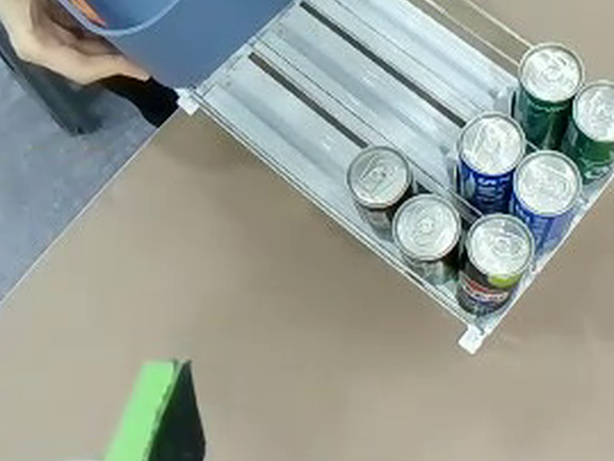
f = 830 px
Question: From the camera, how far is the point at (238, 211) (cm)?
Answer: 78.2

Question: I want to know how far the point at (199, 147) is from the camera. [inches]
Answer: 31.8

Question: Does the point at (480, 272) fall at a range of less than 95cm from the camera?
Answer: Yep.

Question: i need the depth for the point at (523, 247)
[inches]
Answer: 23.7

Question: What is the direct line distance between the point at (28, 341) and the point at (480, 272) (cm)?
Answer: 45.3

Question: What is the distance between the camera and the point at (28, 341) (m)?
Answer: 0.788

